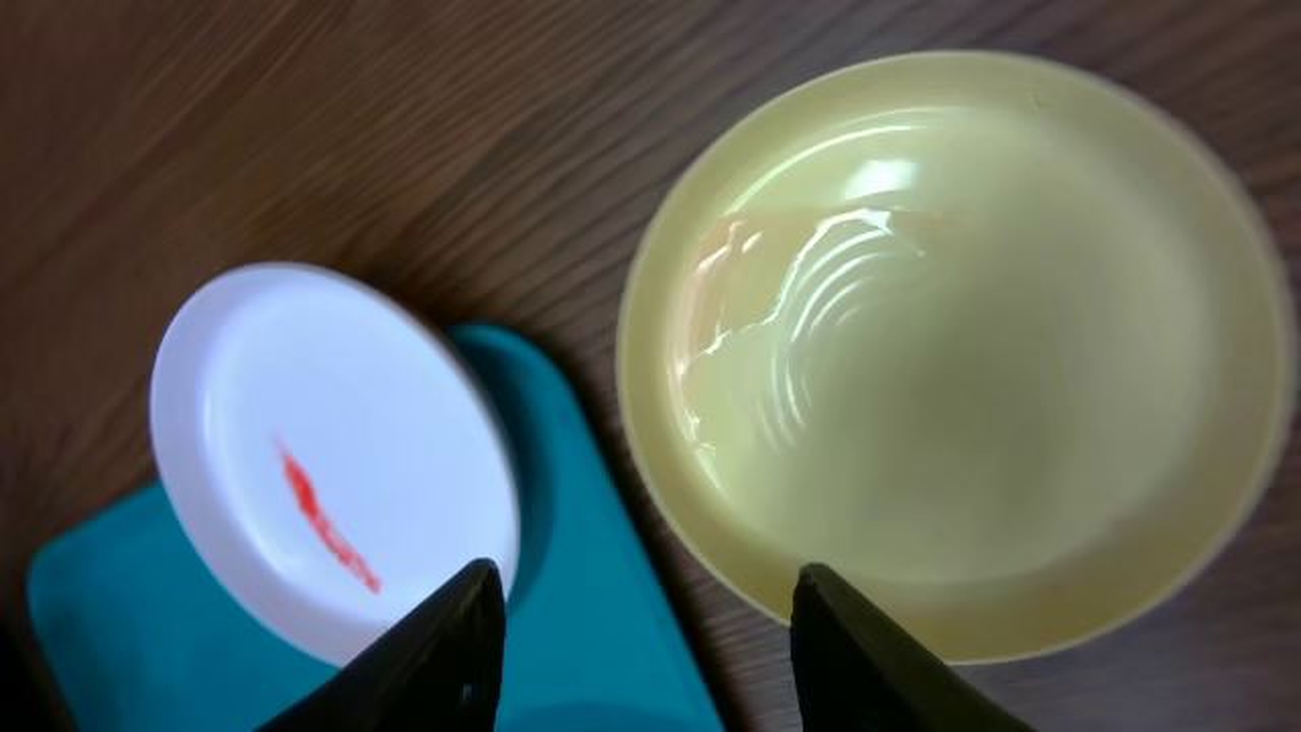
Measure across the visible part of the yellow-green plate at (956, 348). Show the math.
Real size: about 20.2 cm
Edge pixels: (631, 269), (1286, 435)
Apparent size = sqrt((1286 - 631)^2 + (435 - 269)^2) = 676 px
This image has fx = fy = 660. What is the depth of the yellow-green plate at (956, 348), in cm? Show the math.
Distance = focal length * real size / apparent size = 660 * 20.2 / 676 = 19.7 cm
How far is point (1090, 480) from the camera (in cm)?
20.9
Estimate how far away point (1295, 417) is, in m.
0.189
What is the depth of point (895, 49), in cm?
21.2
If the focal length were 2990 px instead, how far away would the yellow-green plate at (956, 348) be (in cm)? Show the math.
Distance = focal length * real size / apparent size = 2990 * 20.2 / 676 = 89.3 cm
